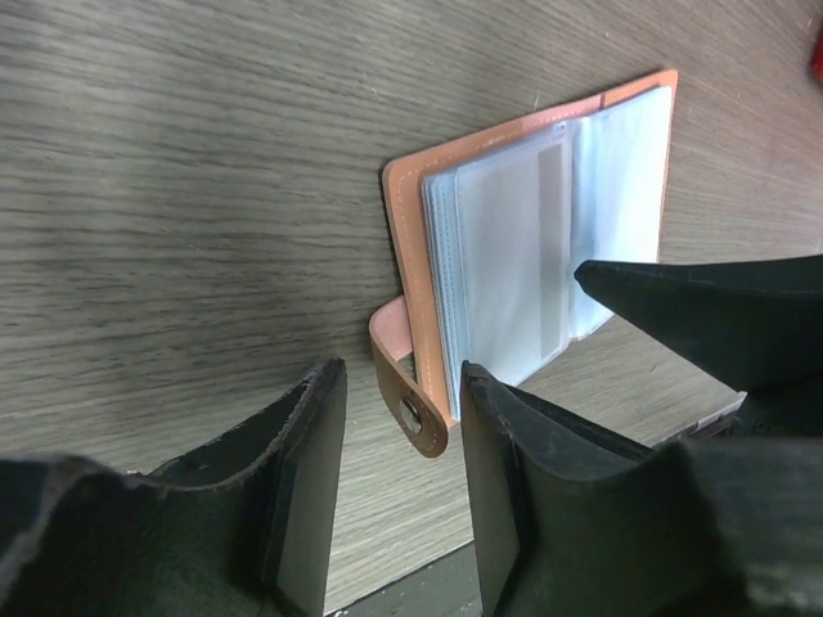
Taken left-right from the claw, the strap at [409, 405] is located 2 mm to the right.
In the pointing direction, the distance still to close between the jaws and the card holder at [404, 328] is 18 mm.
